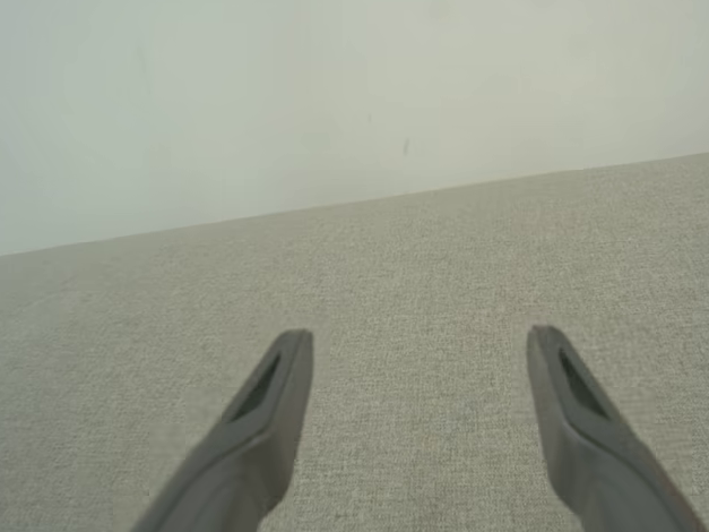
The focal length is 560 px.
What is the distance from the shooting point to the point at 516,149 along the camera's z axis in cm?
61.3

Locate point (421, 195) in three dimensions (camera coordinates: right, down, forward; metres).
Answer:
(0.055, -0.058, 0.463)

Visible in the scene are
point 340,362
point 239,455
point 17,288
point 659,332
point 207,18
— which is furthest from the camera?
point 207,18

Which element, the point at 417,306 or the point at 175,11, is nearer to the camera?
the point at 417,306

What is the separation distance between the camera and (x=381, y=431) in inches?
9.02

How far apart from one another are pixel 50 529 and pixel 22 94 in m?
0.624

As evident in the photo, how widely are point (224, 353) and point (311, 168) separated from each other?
40.7cm

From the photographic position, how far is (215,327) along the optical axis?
13.04 inches

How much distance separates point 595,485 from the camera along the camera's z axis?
7.4cm

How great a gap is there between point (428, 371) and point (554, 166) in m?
0.436

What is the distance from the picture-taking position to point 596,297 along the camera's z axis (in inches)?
10.40

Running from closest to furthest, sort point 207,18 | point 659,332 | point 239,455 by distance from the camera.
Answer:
point 239,455, point 659,332, point 207,18

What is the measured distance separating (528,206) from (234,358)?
221 millimetres

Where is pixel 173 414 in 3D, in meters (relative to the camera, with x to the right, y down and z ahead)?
(-0.086, 0.072, 0.275)

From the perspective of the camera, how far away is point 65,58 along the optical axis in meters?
0.689

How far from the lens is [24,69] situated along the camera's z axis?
70.8cm

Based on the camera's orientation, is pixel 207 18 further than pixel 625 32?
Yes

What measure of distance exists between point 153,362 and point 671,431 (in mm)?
261

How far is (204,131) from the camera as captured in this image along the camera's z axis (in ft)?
2.270

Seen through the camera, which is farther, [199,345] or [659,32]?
[659,32]

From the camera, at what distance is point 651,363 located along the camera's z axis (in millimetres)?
218

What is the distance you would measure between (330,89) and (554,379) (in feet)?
1.908

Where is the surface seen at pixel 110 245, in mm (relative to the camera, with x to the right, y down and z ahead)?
(-208, -16, 520)
